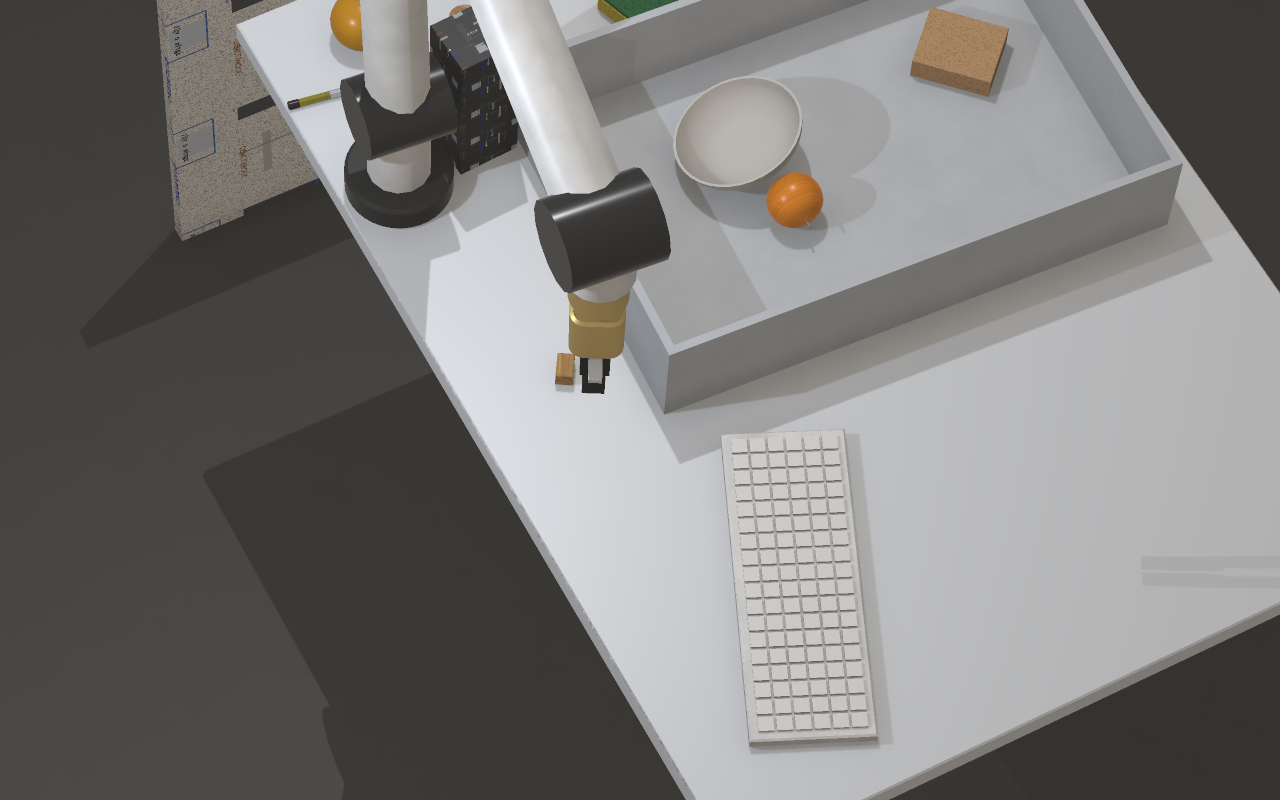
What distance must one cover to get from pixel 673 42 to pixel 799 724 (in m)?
0.813

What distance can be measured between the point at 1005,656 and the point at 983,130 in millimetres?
643

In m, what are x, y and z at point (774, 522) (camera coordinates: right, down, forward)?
(0.139, 0.126, 4.801)

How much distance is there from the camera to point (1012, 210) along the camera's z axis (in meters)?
5.021

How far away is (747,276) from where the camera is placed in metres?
4.964

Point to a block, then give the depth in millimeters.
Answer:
[564,369], 4878 millimeters

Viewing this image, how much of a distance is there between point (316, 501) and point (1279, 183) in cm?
129.8

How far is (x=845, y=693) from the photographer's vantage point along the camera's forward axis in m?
4.701

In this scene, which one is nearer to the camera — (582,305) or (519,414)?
(582,305)

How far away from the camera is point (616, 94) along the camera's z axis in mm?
5076

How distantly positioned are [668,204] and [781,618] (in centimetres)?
52.1

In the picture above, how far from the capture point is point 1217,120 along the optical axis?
5.944 metres

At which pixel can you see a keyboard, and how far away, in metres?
[798, 588], 4.762 metres

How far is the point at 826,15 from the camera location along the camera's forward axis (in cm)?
514.2

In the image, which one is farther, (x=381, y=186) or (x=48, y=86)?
(x=48, y=86)

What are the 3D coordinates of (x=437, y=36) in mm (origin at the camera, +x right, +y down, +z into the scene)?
(-212, -380, 4870)

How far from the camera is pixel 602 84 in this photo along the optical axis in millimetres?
5056

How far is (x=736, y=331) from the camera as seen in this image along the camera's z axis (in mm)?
4794
